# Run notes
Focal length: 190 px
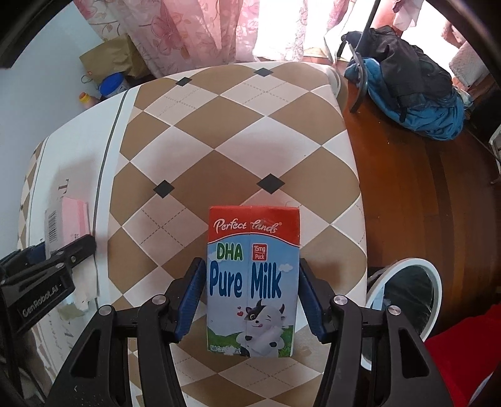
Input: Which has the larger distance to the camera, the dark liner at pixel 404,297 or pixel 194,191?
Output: It would be the dark liner at pixel 404,297.
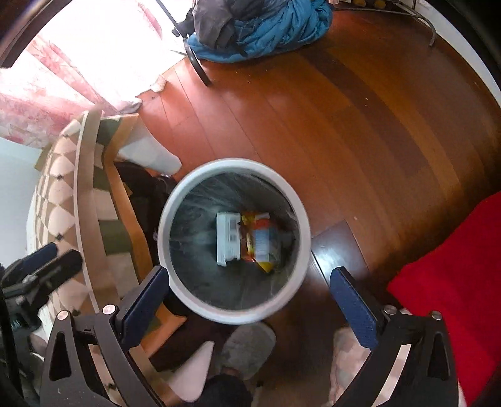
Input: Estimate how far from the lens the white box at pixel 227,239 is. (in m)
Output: I'd estimate 0.427 m.
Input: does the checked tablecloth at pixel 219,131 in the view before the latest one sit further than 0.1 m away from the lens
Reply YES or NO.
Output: YES
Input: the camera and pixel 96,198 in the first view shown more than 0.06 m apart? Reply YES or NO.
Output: YES
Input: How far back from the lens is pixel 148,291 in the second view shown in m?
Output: I'd estimate 0.084 m.
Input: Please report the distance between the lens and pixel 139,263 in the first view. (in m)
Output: Approximately 0.132 m.
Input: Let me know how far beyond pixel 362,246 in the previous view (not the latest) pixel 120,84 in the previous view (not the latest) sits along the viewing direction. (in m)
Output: The gap is 0.404 m.
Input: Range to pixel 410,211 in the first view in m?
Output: 0.511 m or so.
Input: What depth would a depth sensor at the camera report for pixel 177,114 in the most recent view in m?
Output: Somewhere near 0.668 m.
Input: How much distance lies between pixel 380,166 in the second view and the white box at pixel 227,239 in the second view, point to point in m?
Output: 0.460 m
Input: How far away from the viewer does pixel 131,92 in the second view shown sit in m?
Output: Roughly 0.684 m.
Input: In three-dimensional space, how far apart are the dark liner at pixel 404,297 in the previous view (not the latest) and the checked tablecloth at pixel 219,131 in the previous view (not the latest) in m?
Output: I get 0.541 m.
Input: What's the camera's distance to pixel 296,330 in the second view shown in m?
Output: 0.465 m, roughly.
